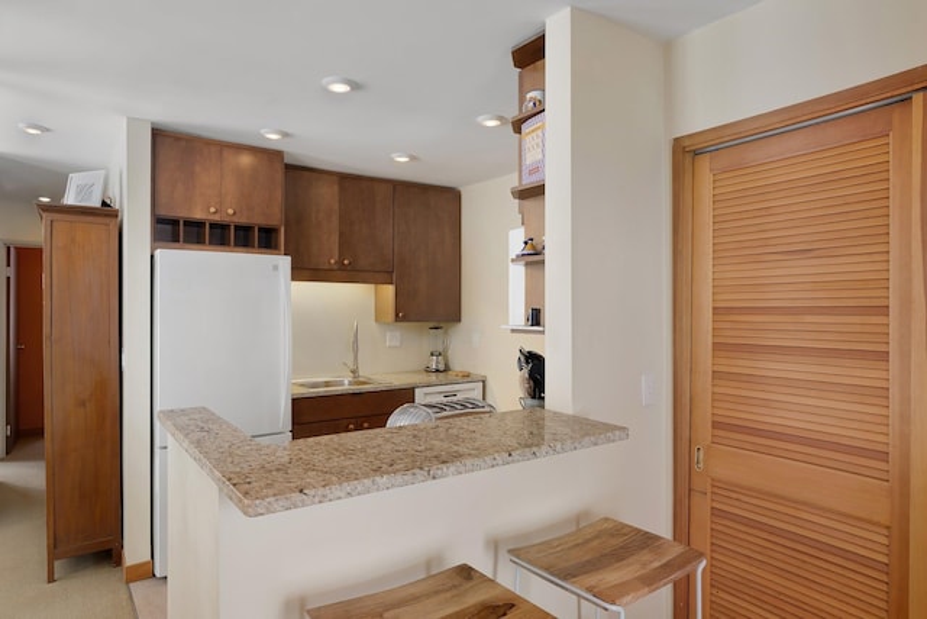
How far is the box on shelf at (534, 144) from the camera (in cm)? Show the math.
Endpoints: (532, 116), (532, 184)
Actual size ≈ 24.6 cm
Size in the image = 184 - 116 = 68 px
Focal length ≈ 570 px
Depth = focal length × actual size / size in the image = 570 × 24.6 / 68 = 206.2 cm
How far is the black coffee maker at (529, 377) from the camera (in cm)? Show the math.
Endpoints: (530, 350), (530, 407)
Actual size ≈ 21.0 cm
Size in the image = 407 - 350 = 57 px
Depth = focal length × actual size / size in the image = 570 × 21.0 / 57 = 210.0 cm
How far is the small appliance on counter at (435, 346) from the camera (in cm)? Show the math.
Endpoints: (436, 325), (436, 372)
Actual size ≈ 40.1 cm
Size in the image = 372 - 325 = 47 px
Depth = focal length × actual size / size in the image = 570 × 40.1 / 47 = 486.3 cm
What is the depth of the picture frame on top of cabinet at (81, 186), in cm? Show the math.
Endpoints: (65, 188), (104, 188)
Actual size ≈ 22.2 cm
Size in the image = 104 - 65 = 39 px
Depth = focal length × actual size / size in the image = 570 × 22.2 / 39 = 324.5 cm
